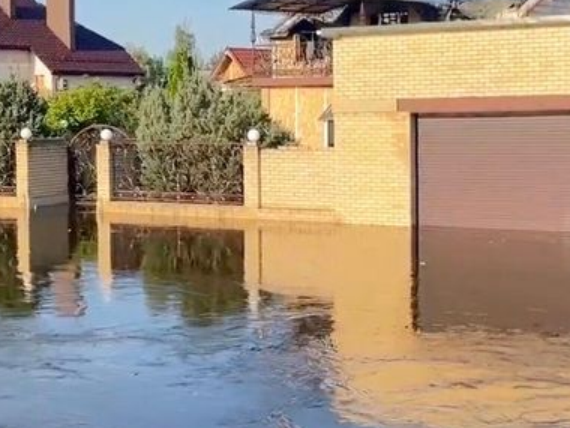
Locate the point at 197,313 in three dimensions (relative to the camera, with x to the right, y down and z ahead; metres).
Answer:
(-0.99, 1.12, 12.94)

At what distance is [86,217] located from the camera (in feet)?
79.0

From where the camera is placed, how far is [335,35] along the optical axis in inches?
808

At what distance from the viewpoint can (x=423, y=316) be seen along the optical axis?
40.4ft

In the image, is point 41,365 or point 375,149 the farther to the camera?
point 375,149

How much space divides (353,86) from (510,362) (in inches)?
436

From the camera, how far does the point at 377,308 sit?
12.8 m

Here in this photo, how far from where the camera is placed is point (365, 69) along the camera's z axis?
20340mm

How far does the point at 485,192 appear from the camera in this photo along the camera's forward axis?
765 inches

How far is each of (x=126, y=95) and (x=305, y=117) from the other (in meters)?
5.13

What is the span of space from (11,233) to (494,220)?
29.4ft

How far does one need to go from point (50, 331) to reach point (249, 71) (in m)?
30.0

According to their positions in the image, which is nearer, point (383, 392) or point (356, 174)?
point (383, 392)

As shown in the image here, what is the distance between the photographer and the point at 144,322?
40.9 feet

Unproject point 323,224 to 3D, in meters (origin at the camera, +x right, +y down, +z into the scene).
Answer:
(0.71, 0.20, 21.13)

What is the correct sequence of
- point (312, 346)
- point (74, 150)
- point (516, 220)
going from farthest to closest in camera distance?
point (74, 150) → point (516, 220) → point (312, 346)

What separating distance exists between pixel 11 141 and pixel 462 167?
11.5 m

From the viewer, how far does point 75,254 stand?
60.0ft

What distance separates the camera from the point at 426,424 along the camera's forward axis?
8319 mm

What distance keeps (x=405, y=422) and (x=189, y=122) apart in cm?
1644

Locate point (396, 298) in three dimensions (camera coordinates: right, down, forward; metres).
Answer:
(1.33, 1.00, 13.47)

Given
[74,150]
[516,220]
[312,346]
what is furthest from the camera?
[74,150]

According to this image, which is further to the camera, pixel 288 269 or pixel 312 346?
pixel 288 269
